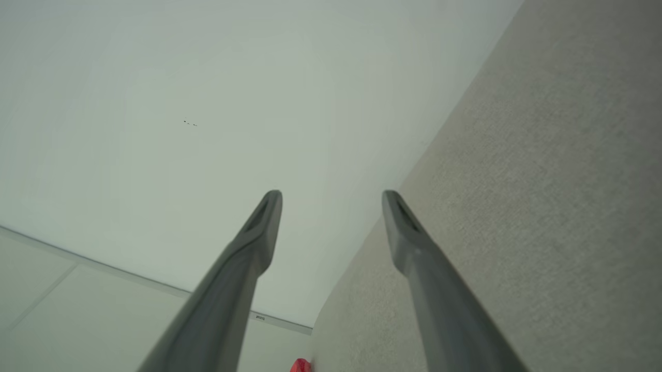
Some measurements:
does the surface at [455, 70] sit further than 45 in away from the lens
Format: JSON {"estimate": false}
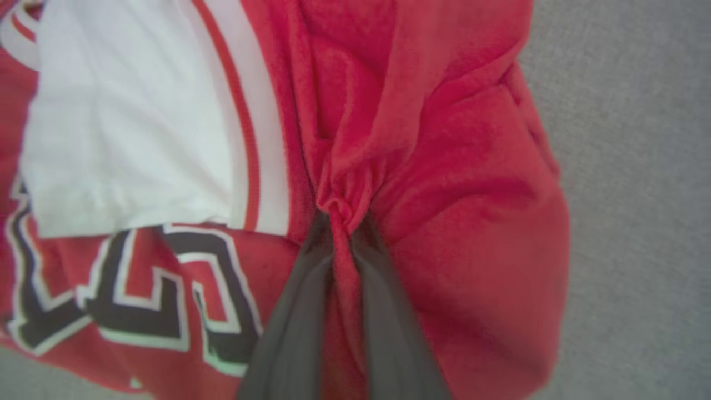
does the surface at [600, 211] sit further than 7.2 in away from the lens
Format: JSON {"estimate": false}
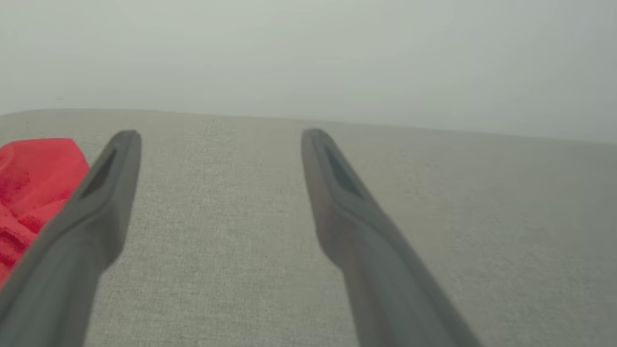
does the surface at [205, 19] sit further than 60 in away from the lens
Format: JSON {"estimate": false}
